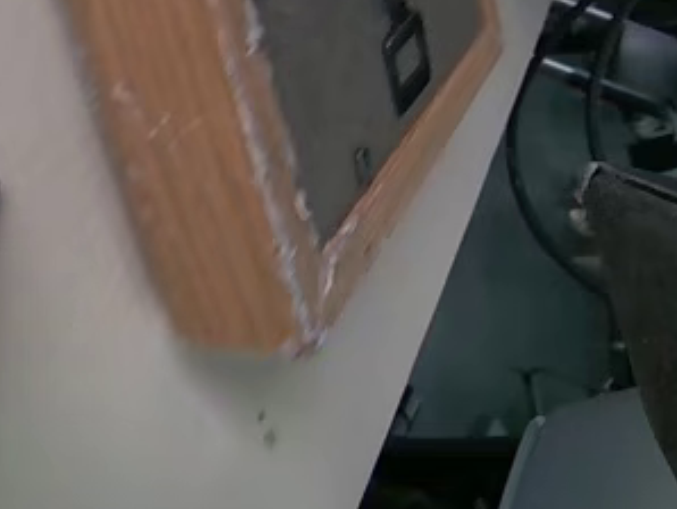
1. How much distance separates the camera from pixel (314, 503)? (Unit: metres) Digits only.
0.180
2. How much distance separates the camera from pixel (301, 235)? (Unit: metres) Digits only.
0.125
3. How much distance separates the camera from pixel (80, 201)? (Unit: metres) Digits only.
0.115
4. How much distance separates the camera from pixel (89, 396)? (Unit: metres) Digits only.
0.119
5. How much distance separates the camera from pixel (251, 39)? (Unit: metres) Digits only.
0.113
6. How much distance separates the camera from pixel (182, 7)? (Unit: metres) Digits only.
0.106
